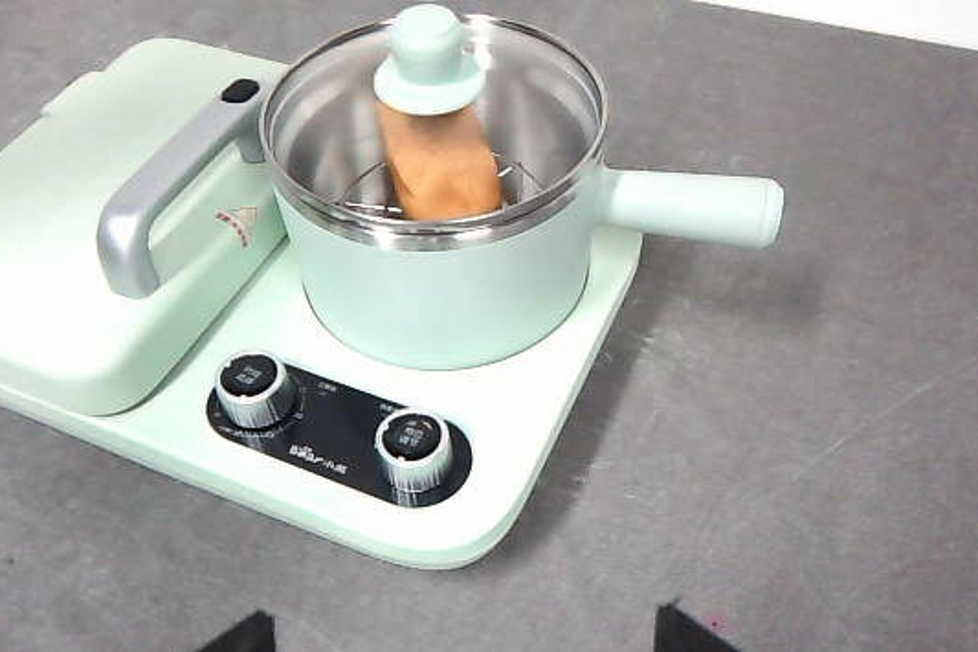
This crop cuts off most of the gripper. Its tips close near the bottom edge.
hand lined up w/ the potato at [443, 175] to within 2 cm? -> no
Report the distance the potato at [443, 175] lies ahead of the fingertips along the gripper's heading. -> about 29.3 cm
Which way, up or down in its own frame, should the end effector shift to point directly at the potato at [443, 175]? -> up
